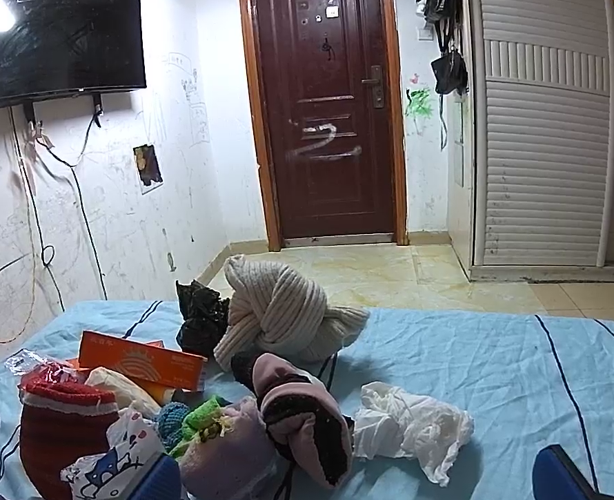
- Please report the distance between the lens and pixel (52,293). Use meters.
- 1.185 m or so.
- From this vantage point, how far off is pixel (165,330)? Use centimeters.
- I'd estimate 37.1 cm.
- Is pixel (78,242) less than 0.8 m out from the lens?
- no
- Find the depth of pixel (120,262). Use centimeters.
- Pixel (120,262) sits about 160.6 cm away.
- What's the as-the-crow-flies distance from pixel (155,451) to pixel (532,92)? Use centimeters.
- Looks like 209.2 cm.
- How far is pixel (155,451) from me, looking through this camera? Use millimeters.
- That's 161 mm.
